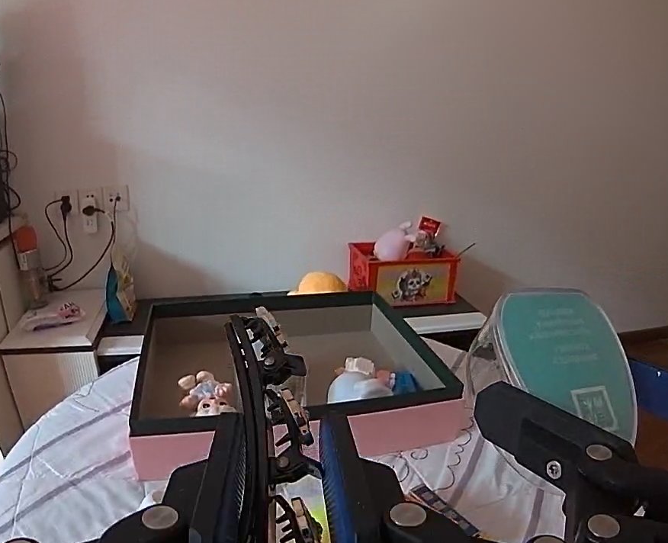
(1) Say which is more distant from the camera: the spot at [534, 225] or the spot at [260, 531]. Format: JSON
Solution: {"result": "spot at [534, 225]"}
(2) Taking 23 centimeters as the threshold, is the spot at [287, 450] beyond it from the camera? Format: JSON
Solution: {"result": false}
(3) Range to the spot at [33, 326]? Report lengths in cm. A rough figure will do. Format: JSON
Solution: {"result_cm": 112}
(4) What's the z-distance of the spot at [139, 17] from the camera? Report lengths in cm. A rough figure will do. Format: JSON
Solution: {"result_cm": 123}
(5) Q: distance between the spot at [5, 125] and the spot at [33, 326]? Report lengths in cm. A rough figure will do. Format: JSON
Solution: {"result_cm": 67}
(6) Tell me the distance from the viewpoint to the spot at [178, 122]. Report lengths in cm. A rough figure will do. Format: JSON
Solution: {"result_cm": 136}
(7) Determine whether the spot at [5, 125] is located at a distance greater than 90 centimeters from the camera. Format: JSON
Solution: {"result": true}
